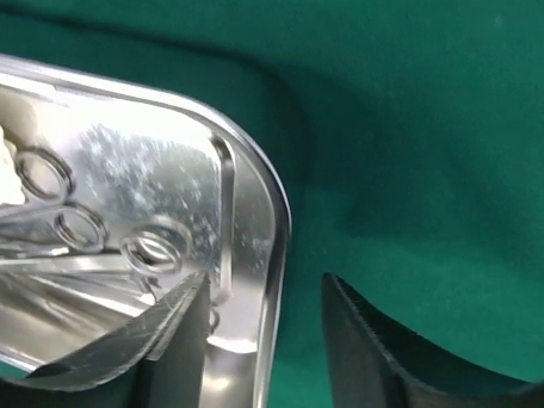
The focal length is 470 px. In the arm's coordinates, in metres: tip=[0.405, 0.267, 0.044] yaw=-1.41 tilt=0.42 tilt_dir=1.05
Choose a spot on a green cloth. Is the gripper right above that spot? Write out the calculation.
Green cloth: at (462, 65)
Where the gripper would land: (266, 276)
Gap right in the picture ≈ 0.045 m
Gap up in the picture ≈ 0.066 m
Picture right, in the arm's axes = (cos(yaw), sin(yaw)) = (cos(-1.41), sin(-1.41)) = (0.160, -0.987)
Picture up, in the arm's axes = (-sin(yaw), cos(yaw)) = (0.987, 0.160)
Move = gap right × picture right + gap up × picture up = 0.045 × (0.160, -0.987) + 0.066 × (0.987, 0.160) = (0.072, -0.034) m
Goal = tip + move = (0.405, 0.267) + (0.072, -0.034) = (0.477, 0.233) m
Distance to move = √(0.072² + (-0.034)²) = 0.080 m
Lined up (within 0.02 m)? 0.080 ≥ 0.02, so no
